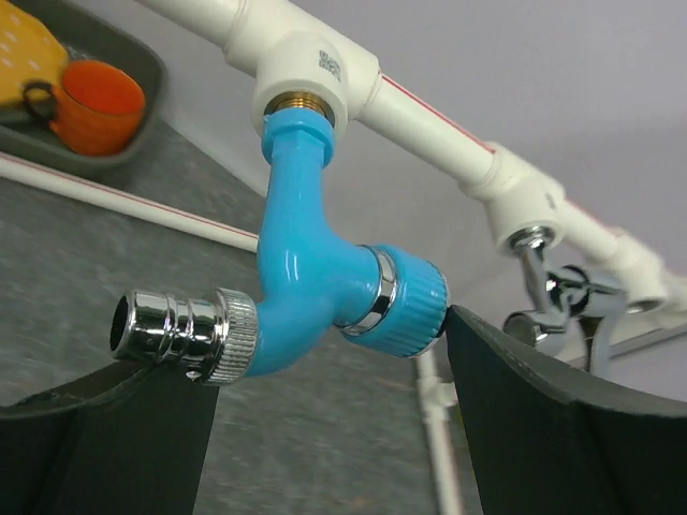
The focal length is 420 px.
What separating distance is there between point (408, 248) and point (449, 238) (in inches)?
2.74

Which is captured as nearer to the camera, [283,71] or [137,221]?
[283,71]

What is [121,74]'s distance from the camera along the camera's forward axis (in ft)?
1.667

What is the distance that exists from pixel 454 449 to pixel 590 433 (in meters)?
0.644

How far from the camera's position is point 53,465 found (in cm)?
6.1

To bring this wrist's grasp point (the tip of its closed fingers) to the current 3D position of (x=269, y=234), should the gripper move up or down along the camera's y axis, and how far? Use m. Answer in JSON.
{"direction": "up", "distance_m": 0.028}

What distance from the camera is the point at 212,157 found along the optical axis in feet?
2.128

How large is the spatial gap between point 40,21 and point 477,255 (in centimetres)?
70.0

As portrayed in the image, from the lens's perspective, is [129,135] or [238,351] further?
[129,135]

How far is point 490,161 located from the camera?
0.228 m

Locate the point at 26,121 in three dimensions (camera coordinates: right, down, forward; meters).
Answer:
(-0.367, -0.159, 0.482)

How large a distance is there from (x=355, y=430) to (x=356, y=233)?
0.309 meters

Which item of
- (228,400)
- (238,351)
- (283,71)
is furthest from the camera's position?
(228,400)

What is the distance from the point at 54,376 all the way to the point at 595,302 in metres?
0.450

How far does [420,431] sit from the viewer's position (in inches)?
24.32

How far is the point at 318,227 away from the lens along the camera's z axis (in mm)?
132

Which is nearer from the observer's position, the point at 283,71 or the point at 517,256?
the point at 283,71

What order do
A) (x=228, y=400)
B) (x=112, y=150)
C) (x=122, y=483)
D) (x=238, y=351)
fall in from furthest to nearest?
1. (x=112, y=150)
2. (x=228, y=400)
3. (x=238, y=351)
4. (x=122, y=483)

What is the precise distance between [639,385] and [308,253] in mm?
729

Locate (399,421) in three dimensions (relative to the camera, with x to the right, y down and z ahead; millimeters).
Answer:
(84, 235, 604)

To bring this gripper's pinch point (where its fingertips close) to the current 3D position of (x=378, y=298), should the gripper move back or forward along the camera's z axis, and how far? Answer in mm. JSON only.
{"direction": "back", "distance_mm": 19}

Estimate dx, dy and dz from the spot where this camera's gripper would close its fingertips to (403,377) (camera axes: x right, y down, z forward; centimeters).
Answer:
(9.8, 16.4, 50.3)

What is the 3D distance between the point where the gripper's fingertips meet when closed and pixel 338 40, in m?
0.115

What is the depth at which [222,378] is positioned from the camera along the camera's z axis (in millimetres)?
103

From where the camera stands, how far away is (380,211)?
667mm

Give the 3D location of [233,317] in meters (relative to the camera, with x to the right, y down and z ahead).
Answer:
(-0.026, 0.014, 0.103)

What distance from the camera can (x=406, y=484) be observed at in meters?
0.558
